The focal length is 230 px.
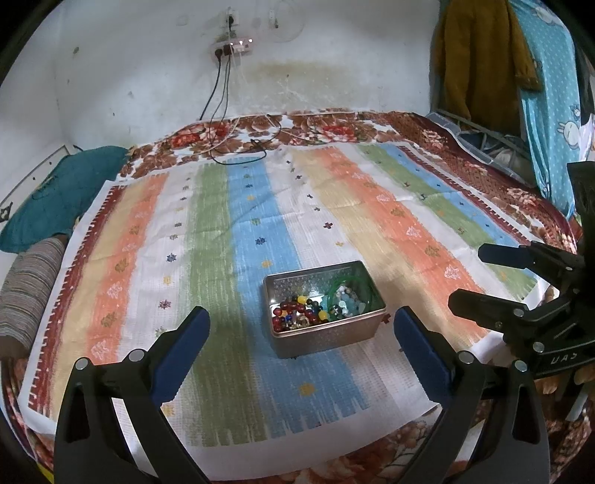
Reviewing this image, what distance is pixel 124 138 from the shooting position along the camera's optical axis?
775 millimetres

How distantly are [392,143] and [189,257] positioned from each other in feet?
3.123

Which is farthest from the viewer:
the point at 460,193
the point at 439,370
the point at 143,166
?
the point at 143,166

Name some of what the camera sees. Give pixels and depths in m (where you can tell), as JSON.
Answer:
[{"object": "striped cloth", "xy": [208, 238], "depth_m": 0.446}, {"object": "striped bolster", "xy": [29, 286]}, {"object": "rectangular metal tin", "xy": [329, 337], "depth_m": 0.259}, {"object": "teal pillow", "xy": [63, 194]}, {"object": "green bangle", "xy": [353, 286]}, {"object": "wall socket strip", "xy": [232, 48]}]

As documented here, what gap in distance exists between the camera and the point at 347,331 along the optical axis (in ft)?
0.859

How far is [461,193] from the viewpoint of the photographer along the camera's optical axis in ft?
2.044

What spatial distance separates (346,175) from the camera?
65.3 cm

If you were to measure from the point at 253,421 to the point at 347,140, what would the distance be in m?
0.976

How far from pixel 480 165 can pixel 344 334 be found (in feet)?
3.647

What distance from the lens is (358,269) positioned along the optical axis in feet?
1.062

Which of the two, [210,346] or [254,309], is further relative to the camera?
[254,309]

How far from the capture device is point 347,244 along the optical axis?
434 mm

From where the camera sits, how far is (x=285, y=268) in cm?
39.4

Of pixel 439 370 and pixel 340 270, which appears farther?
pixel 340 270

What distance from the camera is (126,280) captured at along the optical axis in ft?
1.148

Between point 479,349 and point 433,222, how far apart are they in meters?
0.337

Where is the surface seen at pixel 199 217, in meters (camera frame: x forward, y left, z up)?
(0.500, 0.240, 0.066)

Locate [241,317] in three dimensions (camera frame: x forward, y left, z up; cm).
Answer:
(31.6, 8.8, -10.5)
